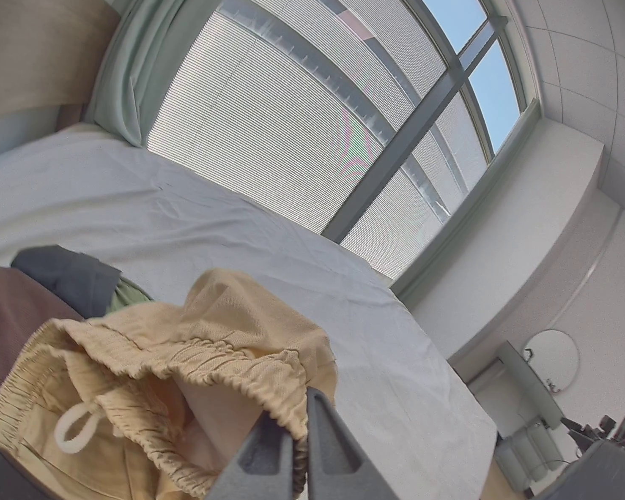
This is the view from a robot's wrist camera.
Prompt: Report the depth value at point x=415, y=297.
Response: By my estimate, point x=415, y=297 is 2036 mm from the camera.

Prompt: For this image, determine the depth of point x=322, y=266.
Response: Along the camera's viewing axis, point x=322, y=266 is 947 mm out.

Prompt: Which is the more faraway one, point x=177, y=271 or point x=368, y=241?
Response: Between point x=177, y=271 and point x=368, y=241, the greater distance from the camera belongs to point x=368, y=241.

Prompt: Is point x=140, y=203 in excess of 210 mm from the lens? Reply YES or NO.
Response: YES

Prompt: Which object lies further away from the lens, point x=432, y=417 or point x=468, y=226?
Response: Measured from the camera, the farther of point x=432, y=417 and point x=468, y=226 is point x=468, y=226.

